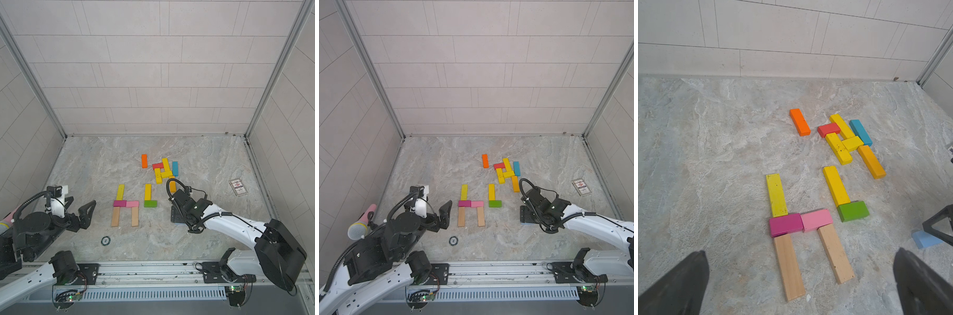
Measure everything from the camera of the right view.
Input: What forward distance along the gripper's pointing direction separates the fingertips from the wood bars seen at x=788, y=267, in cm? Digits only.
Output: 14.4
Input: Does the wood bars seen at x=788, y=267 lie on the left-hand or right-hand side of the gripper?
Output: left
